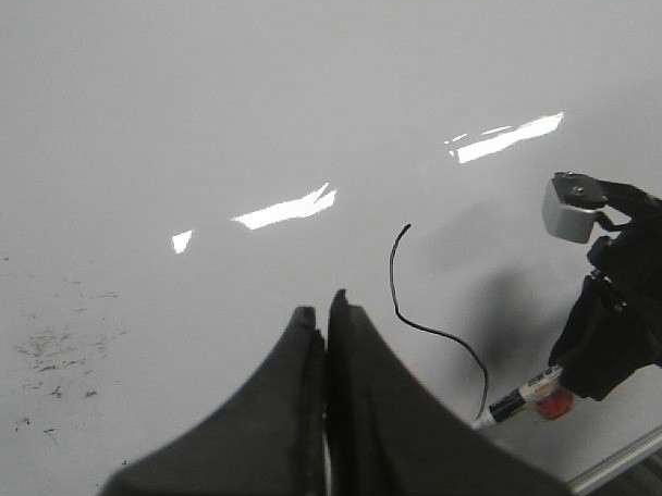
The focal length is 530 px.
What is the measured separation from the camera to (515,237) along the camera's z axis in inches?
18.17

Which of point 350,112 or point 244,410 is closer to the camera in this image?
point 244,410

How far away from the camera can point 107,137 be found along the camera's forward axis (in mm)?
364

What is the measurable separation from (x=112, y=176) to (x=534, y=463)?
1.313 feet

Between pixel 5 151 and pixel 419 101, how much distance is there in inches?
12.05

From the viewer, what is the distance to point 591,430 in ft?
1.548

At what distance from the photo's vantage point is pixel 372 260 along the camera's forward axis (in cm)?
42.2

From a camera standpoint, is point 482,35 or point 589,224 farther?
point 482,35

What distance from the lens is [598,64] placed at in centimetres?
49.7

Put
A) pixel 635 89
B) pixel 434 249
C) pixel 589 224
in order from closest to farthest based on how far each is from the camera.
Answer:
pixel 589 224 → pixel 434 249 → pixel 635 89

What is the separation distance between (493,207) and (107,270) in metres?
0.309

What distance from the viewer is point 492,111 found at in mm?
462

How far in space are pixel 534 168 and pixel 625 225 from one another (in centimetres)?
14.5

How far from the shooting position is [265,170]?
40.0 cm

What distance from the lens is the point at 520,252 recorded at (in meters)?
0.462

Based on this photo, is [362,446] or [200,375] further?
[200,375]

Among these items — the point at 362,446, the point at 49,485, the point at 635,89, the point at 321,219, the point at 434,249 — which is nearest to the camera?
the point at 362,446

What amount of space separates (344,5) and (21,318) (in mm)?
328

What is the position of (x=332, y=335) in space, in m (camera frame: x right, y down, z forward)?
(0.000, 0.020, 0.122)

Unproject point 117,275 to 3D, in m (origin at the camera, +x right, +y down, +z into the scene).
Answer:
(-0.143, 0.018, 0.361)

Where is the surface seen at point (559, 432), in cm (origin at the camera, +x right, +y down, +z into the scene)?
(19.3, 15.5, 46.2)

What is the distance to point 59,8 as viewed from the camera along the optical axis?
358mm

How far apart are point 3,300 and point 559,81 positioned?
1.556 feet
